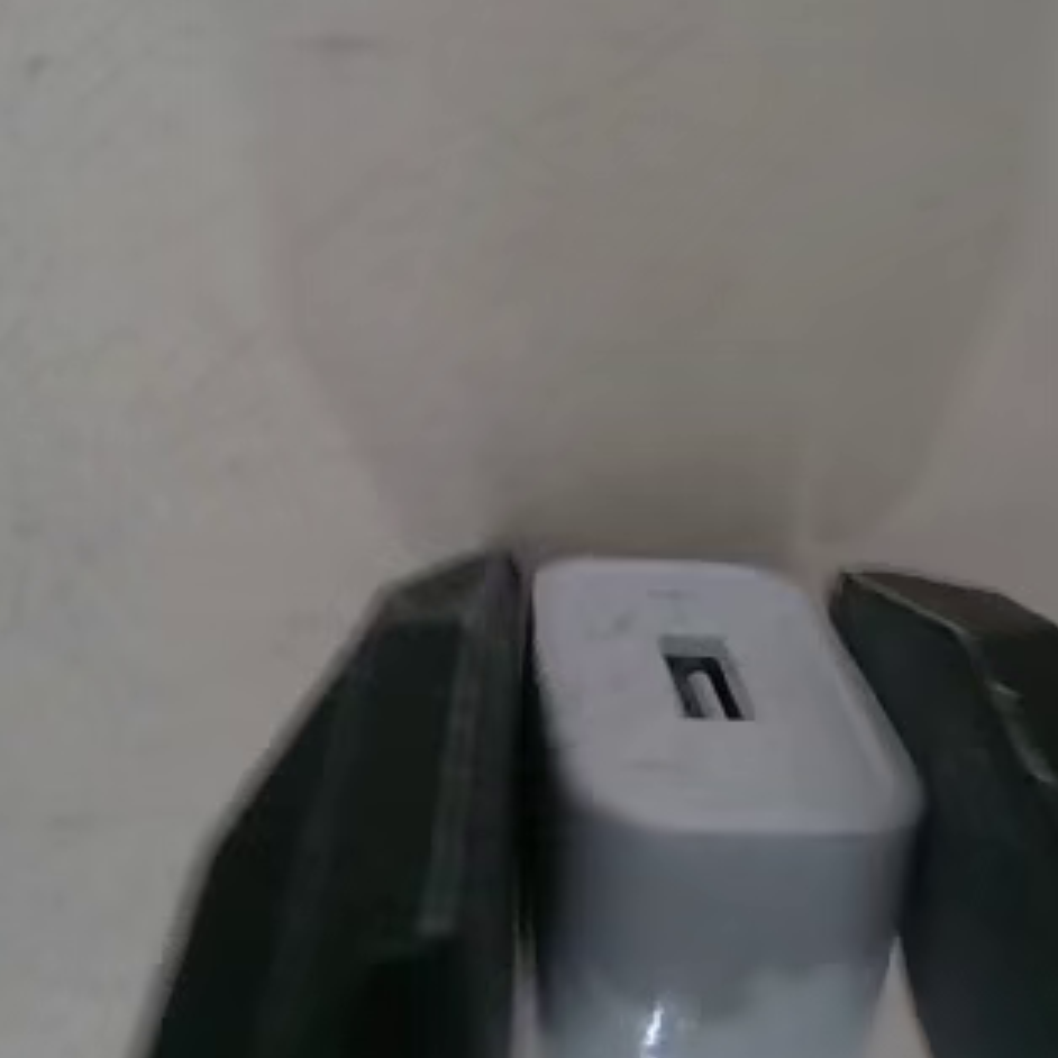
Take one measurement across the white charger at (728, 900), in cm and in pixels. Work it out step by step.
Physical size ≈ 2.1 cm
Endpoints: (543, 903), (897, 899)
Size in the image = √((897 − 543)² + (903 − 899)²) = 354 px
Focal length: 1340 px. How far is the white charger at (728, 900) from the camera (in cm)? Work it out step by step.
Depth = focal length × physical size / size in the image = 1340 × 2.1 / 354 = 7.9 cm
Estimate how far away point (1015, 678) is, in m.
0.077
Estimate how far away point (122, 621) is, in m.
0.105
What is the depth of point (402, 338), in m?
0.100
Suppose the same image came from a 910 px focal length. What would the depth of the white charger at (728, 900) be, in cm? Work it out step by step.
Depth = focal length × physical size / size in the image = 910 × 2.1 / 354 = 5.4 cm
